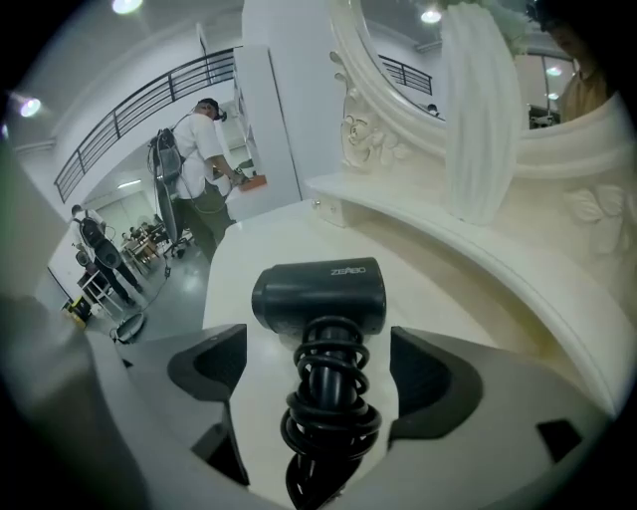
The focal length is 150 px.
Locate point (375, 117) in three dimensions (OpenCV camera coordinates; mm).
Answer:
(118, -273, 229)

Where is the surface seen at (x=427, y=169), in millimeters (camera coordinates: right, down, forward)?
(179, -135, 194)

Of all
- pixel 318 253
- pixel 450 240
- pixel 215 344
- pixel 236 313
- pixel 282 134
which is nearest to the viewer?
pixel 215 344

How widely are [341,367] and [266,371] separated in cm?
9.3

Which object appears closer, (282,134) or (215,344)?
(215,344)

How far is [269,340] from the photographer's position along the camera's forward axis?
155 millimetres

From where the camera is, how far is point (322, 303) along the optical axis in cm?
11.3

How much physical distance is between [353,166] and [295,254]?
272mm

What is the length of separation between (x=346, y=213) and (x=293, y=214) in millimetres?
196

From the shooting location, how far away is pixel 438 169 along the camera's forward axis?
0.176 meters

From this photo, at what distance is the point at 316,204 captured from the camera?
355 mm

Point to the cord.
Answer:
(328, 409)

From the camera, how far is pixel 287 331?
0.422ft

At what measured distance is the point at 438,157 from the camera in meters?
0.165

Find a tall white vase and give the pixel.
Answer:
[481, 109]

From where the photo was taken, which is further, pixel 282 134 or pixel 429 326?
pixel 282 134

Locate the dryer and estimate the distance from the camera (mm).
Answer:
(318, 295), 115 mm

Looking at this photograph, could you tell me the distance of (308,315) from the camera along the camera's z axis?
11.6 cm

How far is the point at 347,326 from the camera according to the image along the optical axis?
104mm

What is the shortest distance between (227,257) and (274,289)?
0.264m
